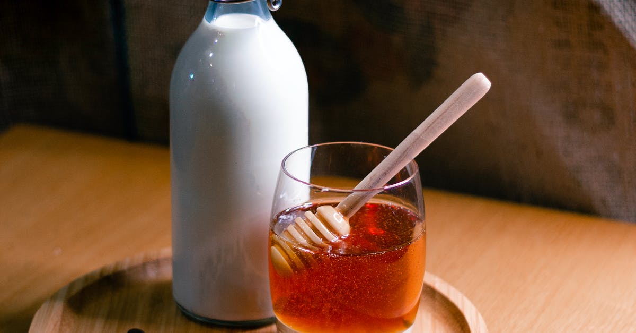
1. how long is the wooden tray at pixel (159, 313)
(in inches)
10.1
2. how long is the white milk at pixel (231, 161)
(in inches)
6.3
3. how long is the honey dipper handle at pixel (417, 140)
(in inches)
3.9
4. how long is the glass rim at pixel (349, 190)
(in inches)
2.8
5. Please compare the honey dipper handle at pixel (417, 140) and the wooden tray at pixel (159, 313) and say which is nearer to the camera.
honey dipper handle
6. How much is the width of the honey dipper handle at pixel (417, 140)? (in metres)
0.010
